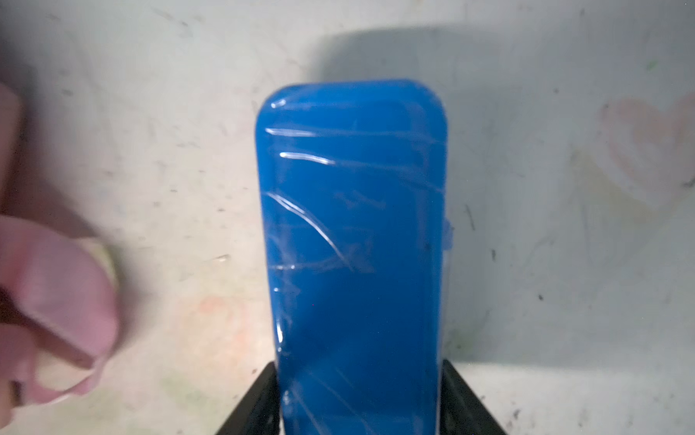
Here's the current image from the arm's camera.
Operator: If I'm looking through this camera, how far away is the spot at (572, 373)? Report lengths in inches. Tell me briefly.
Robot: I'd say 3.7 inches.
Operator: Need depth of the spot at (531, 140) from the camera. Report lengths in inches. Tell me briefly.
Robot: I'd say 3.3 inches.
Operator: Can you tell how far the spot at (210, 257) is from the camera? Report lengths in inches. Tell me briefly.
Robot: Looks like 4.3 inches.
